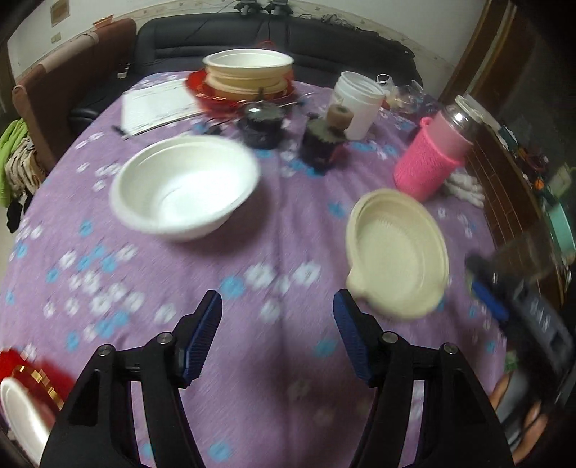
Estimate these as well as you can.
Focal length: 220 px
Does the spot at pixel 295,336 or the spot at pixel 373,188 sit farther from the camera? the spot at pixel 373,188
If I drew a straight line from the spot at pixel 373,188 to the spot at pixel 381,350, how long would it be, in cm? ~28.2 centimetres
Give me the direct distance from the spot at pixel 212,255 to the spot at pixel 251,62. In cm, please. ~35.5 centimetres
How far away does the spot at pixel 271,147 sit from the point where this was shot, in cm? ~30.7 centimetres
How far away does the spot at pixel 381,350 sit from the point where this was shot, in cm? ~7.0 centimetres
